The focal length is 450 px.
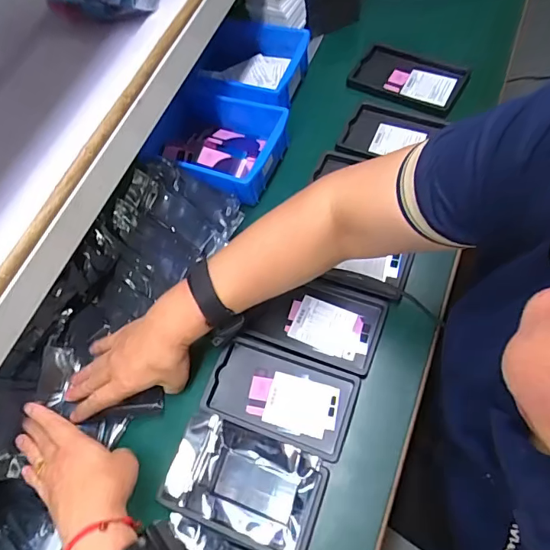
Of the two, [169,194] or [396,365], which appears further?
[169,194]

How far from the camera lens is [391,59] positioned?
0.685 m

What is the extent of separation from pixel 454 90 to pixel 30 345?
2.183 feet

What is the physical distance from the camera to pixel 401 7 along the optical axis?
2.415 ft

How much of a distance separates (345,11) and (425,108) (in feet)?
0.823

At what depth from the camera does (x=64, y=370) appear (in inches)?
20.83

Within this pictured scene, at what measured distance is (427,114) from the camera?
63.4 centimetres

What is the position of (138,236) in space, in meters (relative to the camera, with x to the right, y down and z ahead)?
(-0.177, -0.050, 0.578)

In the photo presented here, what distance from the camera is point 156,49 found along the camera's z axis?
0.451 meters

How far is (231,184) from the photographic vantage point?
1.903 ft

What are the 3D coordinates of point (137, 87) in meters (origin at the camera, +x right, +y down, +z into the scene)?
(-0.134, -0.183, 0.436)

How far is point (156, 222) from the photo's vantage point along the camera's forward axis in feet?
1.892

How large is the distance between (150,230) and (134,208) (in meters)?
0.040

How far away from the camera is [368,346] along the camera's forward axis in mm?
510

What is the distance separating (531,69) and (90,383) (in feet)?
4.969

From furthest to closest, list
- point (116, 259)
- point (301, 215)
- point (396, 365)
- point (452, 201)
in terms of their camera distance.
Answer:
1. point (116, 259)
2. point (396, 365)
3. point (301, 215)
4. point (452, 201)

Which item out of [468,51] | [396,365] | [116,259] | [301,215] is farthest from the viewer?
[468,51]

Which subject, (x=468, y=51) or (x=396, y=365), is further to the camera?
(x=468, y=51)

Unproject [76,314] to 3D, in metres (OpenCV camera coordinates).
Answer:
(-0.255, 0.050, 0.572)

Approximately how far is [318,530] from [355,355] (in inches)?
7.10

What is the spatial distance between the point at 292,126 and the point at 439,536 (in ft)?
2.539

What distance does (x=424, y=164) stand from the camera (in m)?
0.336

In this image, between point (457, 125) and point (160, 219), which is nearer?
point (457, 125)
